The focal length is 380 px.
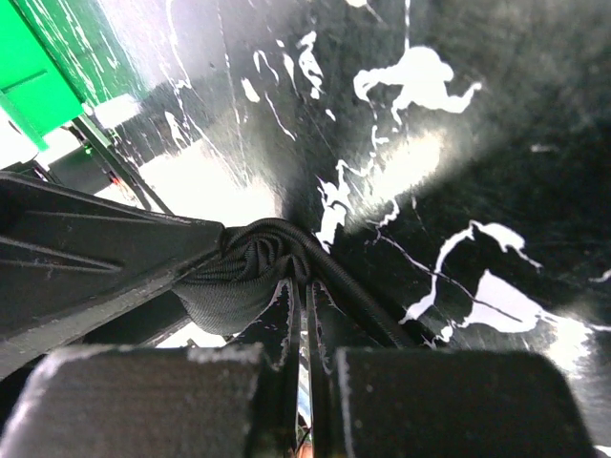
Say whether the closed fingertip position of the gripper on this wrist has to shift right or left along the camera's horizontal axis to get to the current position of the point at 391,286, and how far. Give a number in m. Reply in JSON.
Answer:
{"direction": "right", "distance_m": 0.026}

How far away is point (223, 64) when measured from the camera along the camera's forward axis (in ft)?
0.334

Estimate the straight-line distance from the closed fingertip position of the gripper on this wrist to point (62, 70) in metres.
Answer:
0.347

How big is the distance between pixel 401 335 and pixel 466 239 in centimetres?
5.5

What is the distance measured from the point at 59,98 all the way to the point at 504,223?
0.433 m

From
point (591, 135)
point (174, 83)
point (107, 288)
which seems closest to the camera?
point (591, 135)

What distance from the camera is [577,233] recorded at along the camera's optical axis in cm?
5.3

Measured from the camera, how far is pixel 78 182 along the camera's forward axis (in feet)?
1.596

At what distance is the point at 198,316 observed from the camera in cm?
14.1

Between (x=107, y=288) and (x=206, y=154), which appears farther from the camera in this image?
(x=206, y=154)

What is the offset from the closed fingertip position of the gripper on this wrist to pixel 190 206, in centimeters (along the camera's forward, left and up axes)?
(12.7, 8.6, 3.9)

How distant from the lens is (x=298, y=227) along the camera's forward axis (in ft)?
0.439

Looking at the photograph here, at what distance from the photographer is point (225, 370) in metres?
0.033

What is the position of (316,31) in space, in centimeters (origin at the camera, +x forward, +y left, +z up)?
(6.7, -0.1, 3.6)

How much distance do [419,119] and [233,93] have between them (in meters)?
0.065

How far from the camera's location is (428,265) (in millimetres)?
87

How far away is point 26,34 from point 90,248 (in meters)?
0.322

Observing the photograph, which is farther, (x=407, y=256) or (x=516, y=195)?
(x=407, y=256)

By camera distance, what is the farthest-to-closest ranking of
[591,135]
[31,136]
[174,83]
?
1. [31,136]
2. [174,83]
3. [591,135]

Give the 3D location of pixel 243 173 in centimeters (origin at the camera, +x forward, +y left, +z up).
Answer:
(14.4, 2.5, 2.3)

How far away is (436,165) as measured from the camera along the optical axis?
65mm

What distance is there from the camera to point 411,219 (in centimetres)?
8.1

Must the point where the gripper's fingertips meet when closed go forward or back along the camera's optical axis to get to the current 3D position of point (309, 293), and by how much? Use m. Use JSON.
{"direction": "back", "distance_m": 0.026}

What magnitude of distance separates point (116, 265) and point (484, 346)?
0.374 feet

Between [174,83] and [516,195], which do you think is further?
[174,83]

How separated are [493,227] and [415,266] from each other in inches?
1.15

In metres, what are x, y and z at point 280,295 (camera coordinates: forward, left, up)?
(0.120, 0.009, -0.020)
